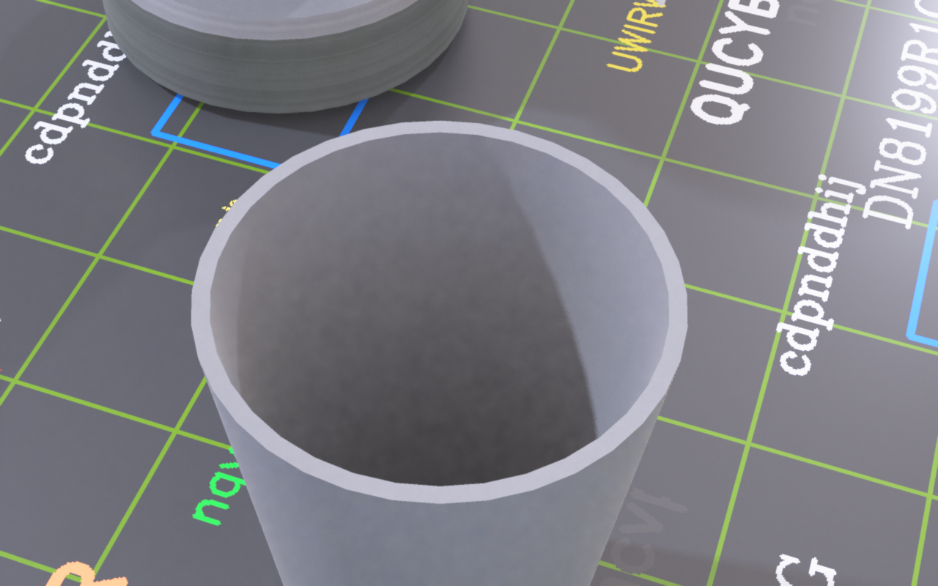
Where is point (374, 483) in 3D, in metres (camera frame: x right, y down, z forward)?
(-0.014, 0.028, 0.225)

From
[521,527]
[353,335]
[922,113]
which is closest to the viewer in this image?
[521,527]

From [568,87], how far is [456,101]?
1.32 inches

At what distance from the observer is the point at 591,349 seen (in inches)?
11.36

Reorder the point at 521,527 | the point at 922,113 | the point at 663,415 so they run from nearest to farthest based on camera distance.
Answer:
1. the point at 521,527
2. the point at 663,415
3. the point at 922,113

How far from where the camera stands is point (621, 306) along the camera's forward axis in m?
0.273

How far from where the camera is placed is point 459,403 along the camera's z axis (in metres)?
0.323

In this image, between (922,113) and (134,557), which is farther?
(922,113)

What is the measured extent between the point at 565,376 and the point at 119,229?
0.160 metres

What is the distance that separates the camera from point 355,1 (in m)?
0.417

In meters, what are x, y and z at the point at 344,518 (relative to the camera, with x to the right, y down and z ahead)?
(-0.019, 0.035, 0.234)

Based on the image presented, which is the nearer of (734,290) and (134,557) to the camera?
(134,557)

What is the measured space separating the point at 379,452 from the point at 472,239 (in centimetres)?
6.3

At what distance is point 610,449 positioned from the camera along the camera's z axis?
0.754 feet

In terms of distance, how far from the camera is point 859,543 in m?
0.351

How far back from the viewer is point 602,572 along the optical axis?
34.5cm

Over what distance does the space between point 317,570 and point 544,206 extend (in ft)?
0.252

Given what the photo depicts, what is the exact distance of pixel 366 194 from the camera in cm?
27.9

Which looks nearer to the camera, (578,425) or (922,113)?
(578,425)

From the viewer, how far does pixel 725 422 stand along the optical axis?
372 millimetres

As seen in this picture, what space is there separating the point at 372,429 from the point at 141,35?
0.163 metres

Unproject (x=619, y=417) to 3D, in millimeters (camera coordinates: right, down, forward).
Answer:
(28, 23, 279)

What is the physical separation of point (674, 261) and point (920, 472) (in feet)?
0.461
